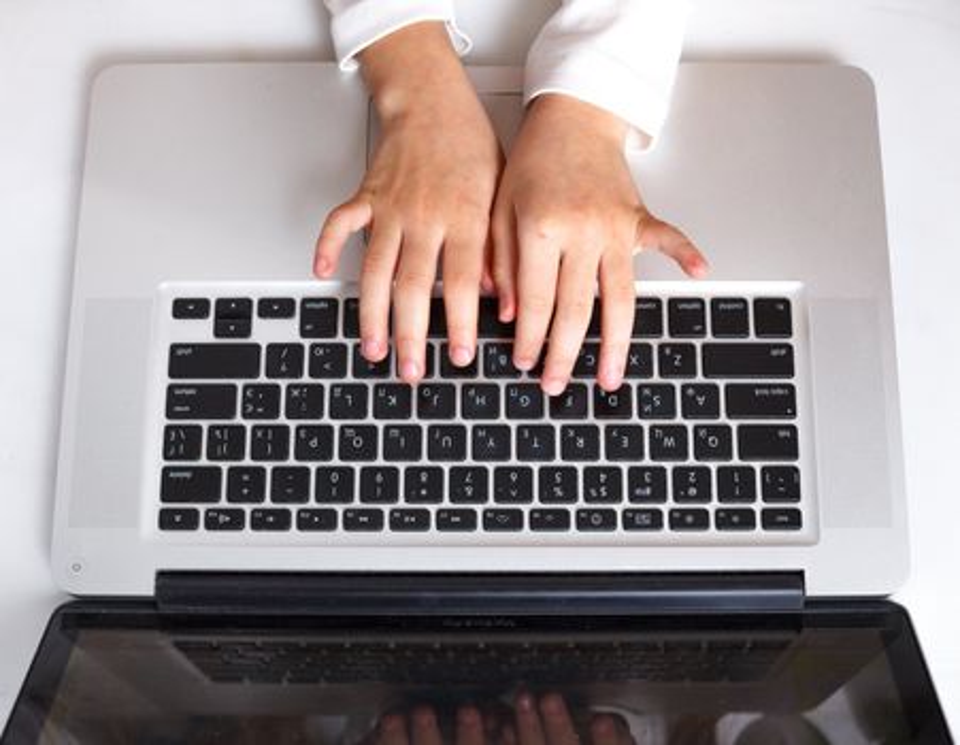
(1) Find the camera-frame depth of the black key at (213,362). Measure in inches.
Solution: 27.5 inches
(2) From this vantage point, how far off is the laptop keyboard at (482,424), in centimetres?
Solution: 68.6 centimetres
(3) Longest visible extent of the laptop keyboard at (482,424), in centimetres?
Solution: 28.2 centimetres
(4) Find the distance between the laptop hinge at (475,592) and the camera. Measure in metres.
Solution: 0.675 metres
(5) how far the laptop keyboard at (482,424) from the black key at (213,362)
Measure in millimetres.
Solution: 123 millimetres
